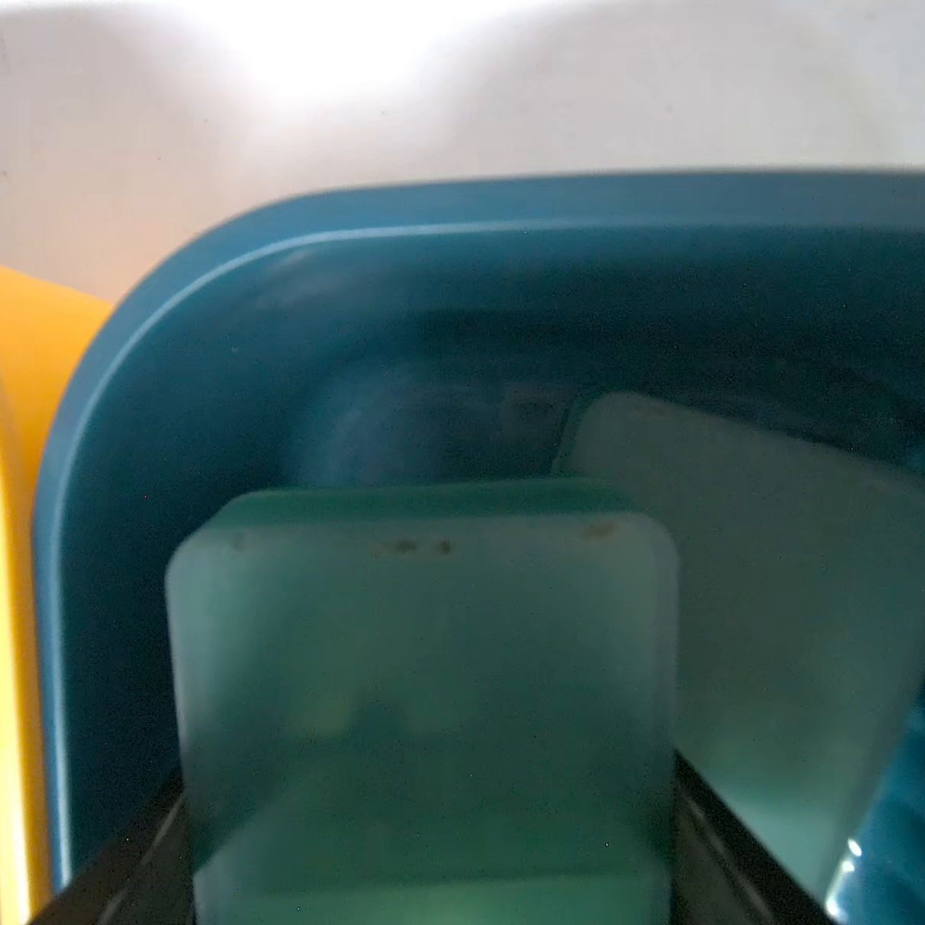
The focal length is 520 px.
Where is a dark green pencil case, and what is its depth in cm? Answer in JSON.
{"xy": [426, 680], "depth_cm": 6.7}
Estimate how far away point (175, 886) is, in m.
0.076
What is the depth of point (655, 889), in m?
0.070
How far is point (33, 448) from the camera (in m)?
0.074
